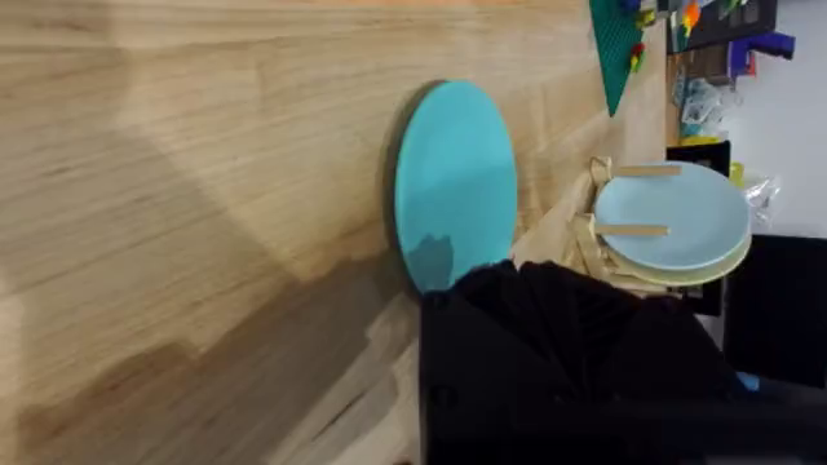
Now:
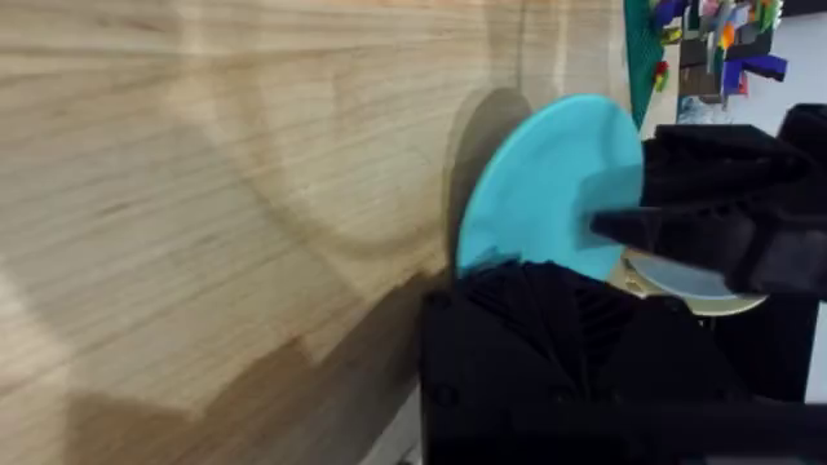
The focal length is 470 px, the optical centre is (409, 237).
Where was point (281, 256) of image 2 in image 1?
[213, 216]
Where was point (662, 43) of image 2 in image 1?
[638, 25]
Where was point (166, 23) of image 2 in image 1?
[95, 24]
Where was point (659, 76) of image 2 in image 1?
[634, 58]
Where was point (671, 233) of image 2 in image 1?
moved
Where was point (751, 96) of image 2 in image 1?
[759, 76]
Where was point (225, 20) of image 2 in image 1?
[149, 19]
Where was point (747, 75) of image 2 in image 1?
[755, 54]
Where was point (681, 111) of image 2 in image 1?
[688, 94]
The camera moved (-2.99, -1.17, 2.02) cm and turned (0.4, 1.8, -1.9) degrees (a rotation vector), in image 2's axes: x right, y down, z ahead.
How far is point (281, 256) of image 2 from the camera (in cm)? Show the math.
Match in image 1: (213, 216)
Lens distortion: small
Corrected for the turn = (213, 216) rotated by (-0.4, -1.8, 1.9) degrees = (196, 212)
Shift in x = 196 - 281 = -85 px
Pixels from centre = 196 - 409 = -213 px
Depth = (focal length · move right - pixels from centre · move ahead) / shift = (470 · (-2.99) - (-213) · 2.02) / (-85) = (-1405.3 - (-430.26)) / (-85) = -975.04 / (-85) = 11.5 cm
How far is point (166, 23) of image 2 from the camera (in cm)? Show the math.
Match in image 1: (95, 24)
Lens distortion: small
Corrected for the turn = (95, 24) rotated by (-0.4, -1.8, 1.9) degrees = (82, 13)
Shift in x = 82 - 166 = -84 px
Pixels from centre = 82 - 409 = -327 px
Depth = (focal length · move right - pixels from centre · move ahead) / shift = (470 · (-2.99) - (-327) · 2.02) / (-84) = (-1405.3 - (-660.54)) / (-84) = -744.76 / (-84) = 8.9 cm
